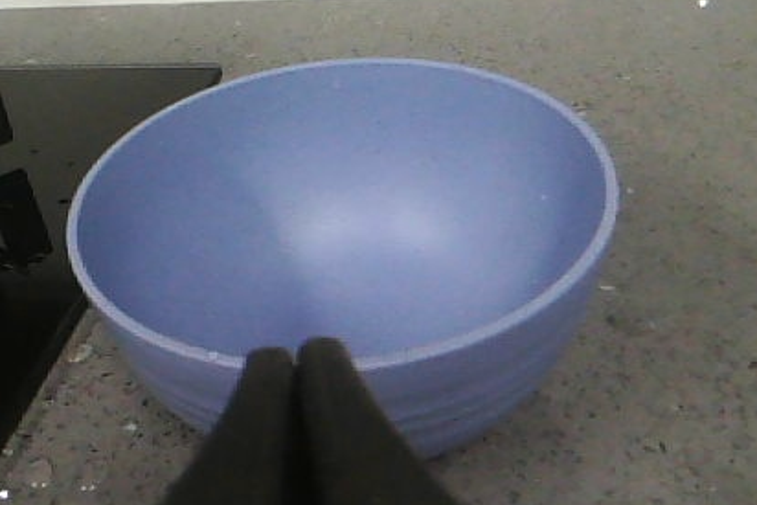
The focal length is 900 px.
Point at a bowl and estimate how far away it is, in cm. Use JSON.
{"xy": [337, 241], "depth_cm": 31.9}
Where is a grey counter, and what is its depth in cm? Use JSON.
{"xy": [735, 298], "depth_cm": 29.4}
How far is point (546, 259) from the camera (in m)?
0.264
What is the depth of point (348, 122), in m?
0.315
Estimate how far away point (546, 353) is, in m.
0.212
